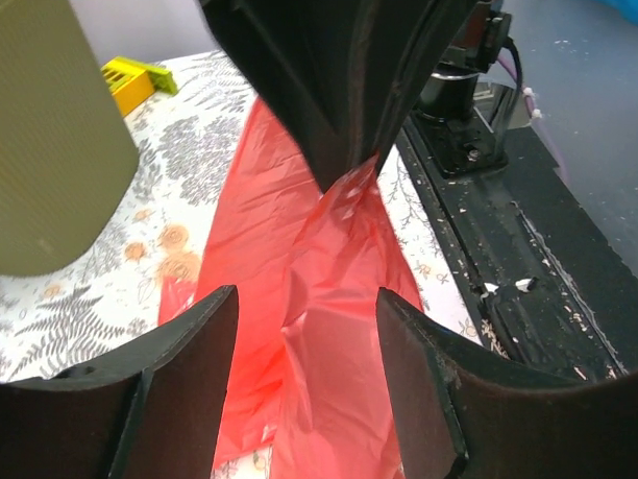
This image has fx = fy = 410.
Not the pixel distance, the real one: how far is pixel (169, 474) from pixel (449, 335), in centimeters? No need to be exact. Somewhere around 7 cm.
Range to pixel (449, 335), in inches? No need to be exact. 4 in, roughly.
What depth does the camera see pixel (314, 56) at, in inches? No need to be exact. The camera is 4 in from pixel (314, 56).
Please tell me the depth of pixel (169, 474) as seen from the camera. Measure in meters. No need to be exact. Close to 0.08 m.
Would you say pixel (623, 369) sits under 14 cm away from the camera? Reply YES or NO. NO
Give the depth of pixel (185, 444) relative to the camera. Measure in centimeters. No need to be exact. I'd estimate 9 cm.
